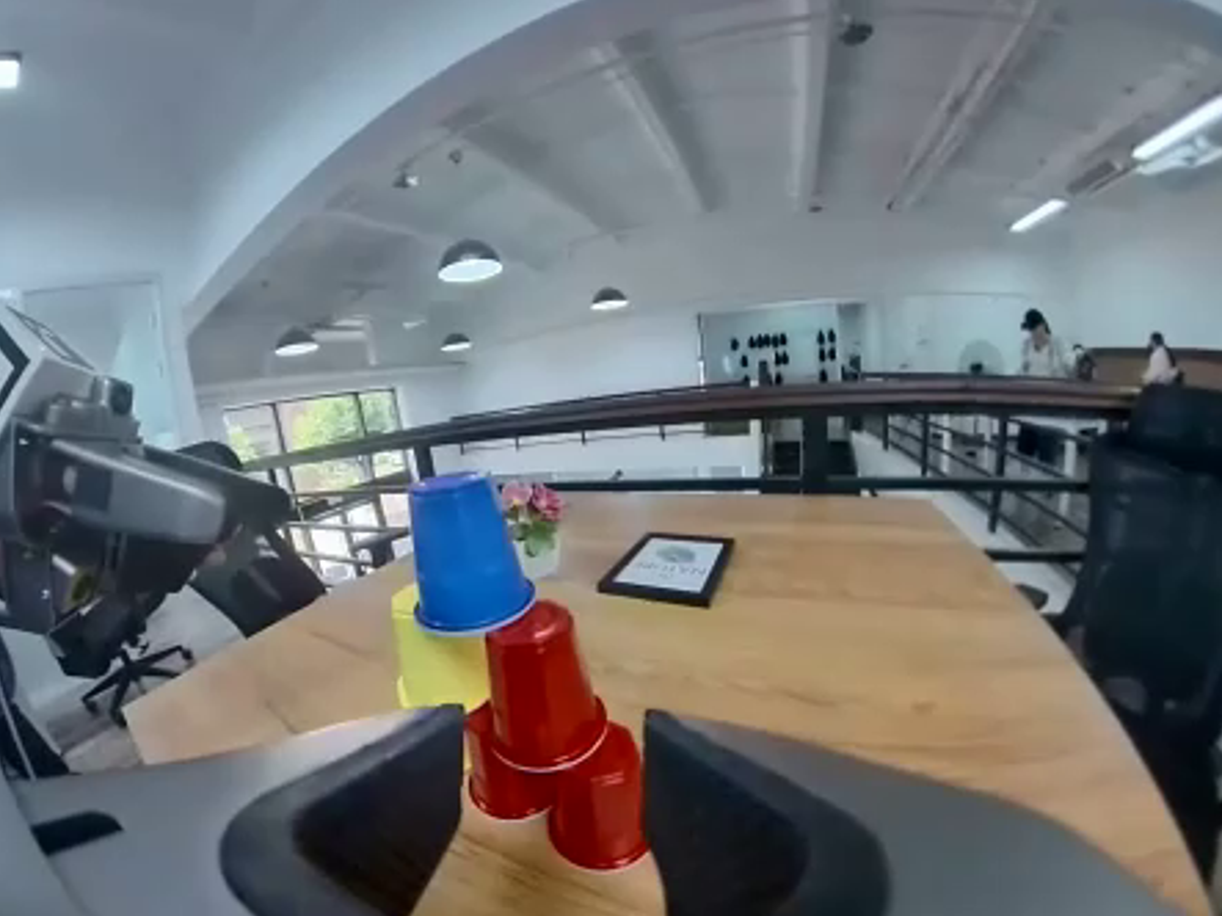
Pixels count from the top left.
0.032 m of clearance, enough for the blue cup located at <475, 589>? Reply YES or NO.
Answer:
NO
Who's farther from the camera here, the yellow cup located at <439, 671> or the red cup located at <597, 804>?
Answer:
yellow cup
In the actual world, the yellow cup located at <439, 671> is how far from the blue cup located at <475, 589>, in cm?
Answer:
8.0
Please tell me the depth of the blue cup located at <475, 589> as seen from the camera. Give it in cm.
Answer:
21.5
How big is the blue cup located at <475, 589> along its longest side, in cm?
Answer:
8.2
